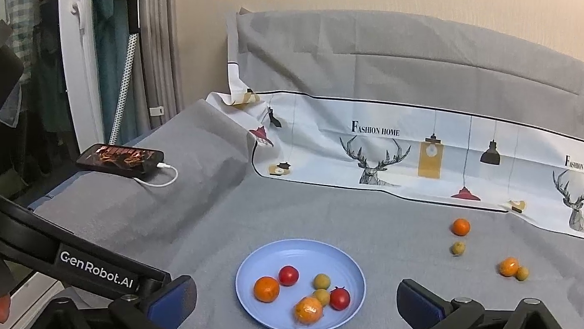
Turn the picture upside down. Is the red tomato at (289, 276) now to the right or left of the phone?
Left.
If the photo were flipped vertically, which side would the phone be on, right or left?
Left.
